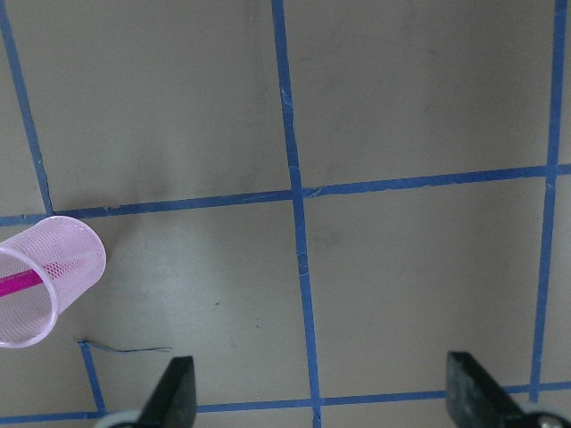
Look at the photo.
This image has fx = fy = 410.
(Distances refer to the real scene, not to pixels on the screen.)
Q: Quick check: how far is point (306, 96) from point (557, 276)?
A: roughly 0.305m
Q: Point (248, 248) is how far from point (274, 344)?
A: Somewhere around 0.112m.
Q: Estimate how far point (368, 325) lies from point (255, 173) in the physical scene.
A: Best guess: 0.197m.
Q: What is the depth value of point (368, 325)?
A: Roughly 0.434m from the viewpoint.
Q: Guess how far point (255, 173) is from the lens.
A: It's roughly 0.394m from the lens.
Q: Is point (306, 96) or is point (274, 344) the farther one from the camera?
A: Point (274, 344) is further.
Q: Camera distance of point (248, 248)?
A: Estimated at 0.415m.
